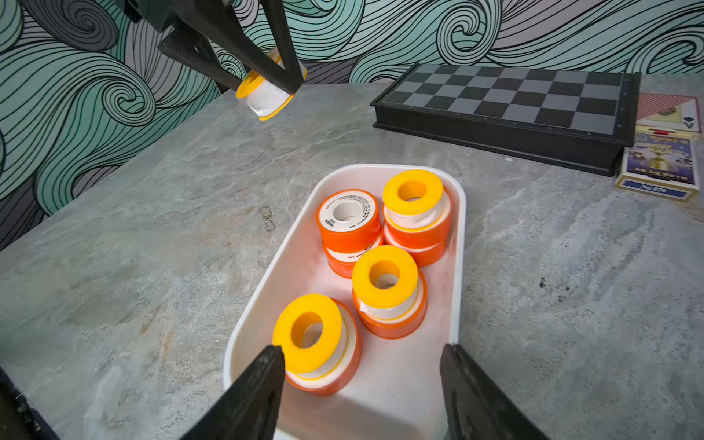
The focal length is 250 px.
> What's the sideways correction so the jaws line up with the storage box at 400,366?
Something like 1.4 inches right.
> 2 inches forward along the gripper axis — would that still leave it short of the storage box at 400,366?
Yes
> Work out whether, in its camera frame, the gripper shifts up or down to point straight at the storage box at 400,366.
Needs to go down.
